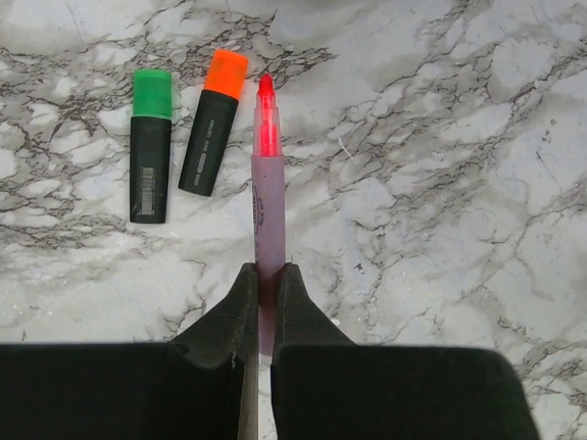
> Seen from the camera, which is farther off, point (x=337, y=46) or point (x=1, y=145)?
Point (x=337, y=46) is more distant.
> What is the Euclidean distance between point (x=337, y=46) and point (x=15, y=213)? A rough figure will do.
Best guess: 27 cm.
> What's the depth of point (x=536, y=105) in this frame? A rough figure will do.
That's 36 cm.
> which one closer to camera, point (x=447, y=134) or point (x=15, y=213)?
Point (x=15, y=213), it seems.
